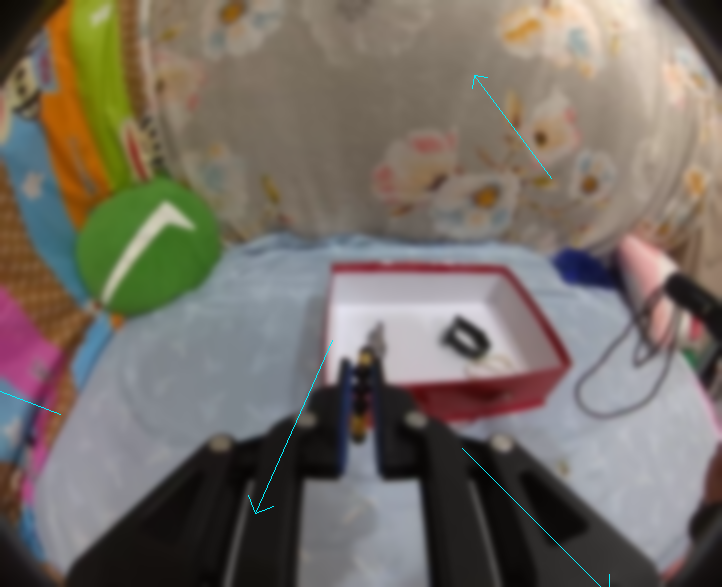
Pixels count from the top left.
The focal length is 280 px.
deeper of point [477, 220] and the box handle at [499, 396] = point [477, 220]
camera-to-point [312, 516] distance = 224 millimetres
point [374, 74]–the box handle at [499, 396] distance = 541 millimetres
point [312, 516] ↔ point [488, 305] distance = 478 millimetres
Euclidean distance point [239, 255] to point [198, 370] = 325 millimetres
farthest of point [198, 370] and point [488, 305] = point [488, 305]
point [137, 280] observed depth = 435 millimetres
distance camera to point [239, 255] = 615 millimetres
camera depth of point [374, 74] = 377 millimetres
